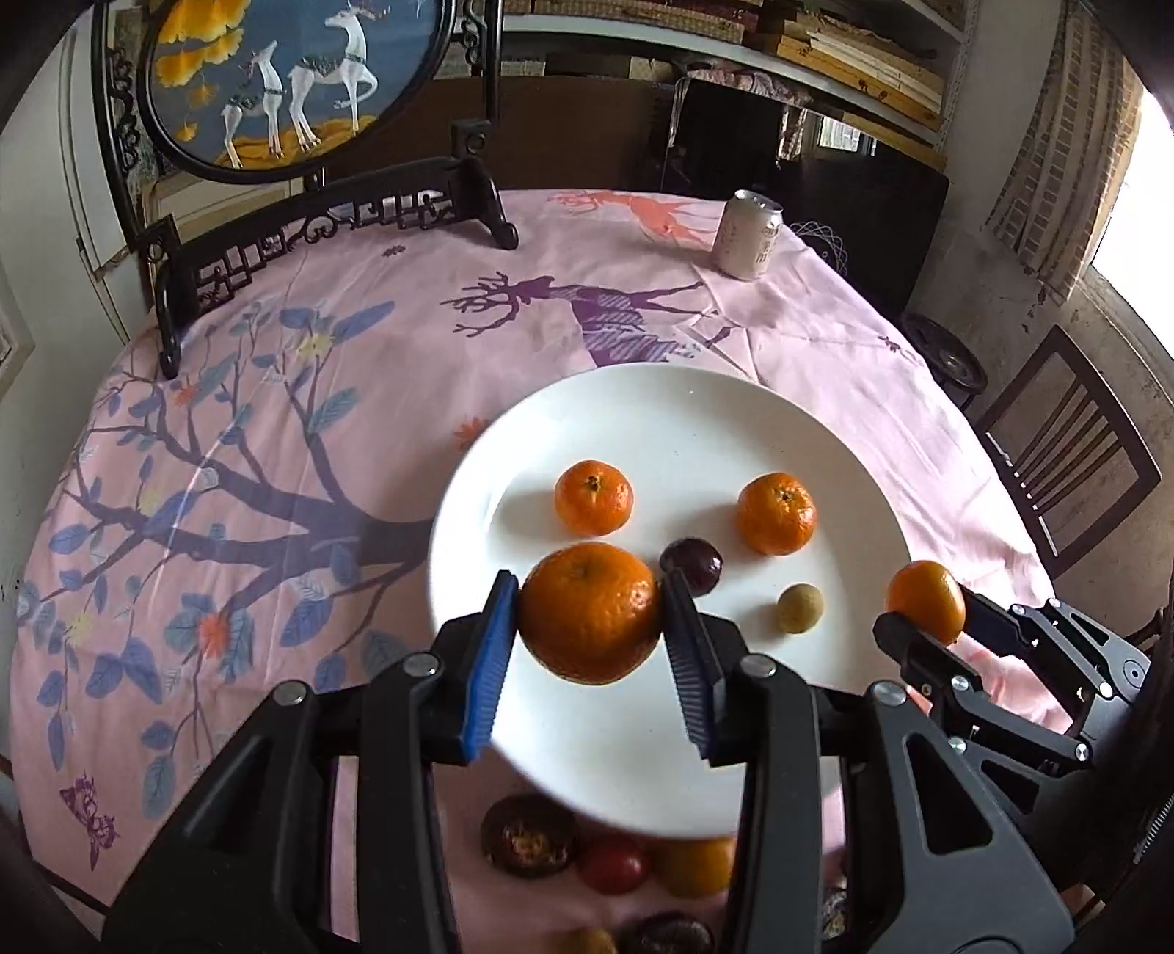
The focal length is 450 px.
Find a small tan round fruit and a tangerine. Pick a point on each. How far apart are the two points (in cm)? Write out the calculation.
Small tan round fruit: pixel (798, 607), depth ≈ 19.3 cm
Tangerine: pixel (589, 611), depth ≈ 10.6 cm
Offset across the image ≈ 10.7 cm
Depth offset = 19.3 - 10.6 = 8.7 cm
Total distance = √(offset across the image² + depth offset²) = √(10.7² + 8.7²) = 13.8 cm
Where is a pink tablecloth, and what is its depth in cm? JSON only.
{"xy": [294, 412], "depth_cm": 26.6}
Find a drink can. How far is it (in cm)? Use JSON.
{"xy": [749, 235], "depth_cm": 40.0}
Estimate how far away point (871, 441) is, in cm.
30.4
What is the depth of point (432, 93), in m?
0.752
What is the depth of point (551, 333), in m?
0.328
